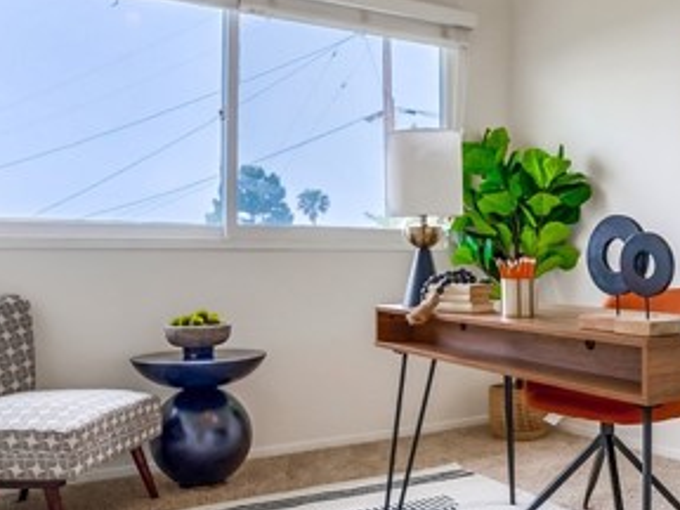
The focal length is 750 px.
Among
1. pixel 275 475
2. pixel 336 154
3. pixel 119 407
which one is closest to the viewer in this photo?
pixel 119 407

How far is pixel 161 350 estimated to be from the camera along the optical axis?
11.2 feet

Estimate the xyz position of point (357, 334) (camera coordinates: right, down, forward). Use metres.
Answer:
(0.11, 0.40, 3.77)

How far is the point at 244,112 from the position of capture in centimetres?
364

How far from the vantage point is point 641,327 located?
1.42 metres

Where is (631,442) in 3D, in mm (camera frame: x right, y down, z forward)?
(1384, 894, 3336)

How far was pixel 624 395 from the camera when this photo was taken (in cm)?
147

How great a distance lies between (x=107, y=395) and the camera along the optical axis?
9.29 ft

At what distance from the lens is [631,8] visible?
3397 mm

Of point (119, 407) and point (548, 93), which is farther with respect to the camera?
point (548, 93)

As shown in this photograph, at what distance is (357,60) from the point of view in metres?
3.87

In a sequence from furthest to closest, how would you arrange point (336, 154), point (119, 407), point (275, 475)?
point (336, 154) → point (275, 475) → point (119, 407)

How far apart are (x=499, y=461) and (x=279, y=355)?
114 centimetres

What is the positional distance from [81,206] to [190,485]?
1.24 metres

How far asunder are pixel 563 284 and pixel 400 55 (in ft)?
4.88

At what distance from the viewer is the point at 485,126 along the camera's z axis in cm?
413

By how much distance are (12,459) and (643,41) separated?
3.00 meters

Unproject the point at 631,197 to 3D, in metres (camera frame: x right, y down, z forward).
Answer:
(1.39, -0.28, 3.38)

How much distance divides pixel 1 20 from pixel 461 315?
7.52 feet

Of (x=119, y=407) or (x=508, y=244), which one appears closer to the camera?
(x=119, y=407)

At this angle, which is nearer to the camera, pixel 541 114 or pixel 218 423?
pixel 218 423

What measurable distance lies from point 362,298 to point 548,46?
169cm

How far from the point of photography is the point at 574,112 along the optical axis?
373 cm
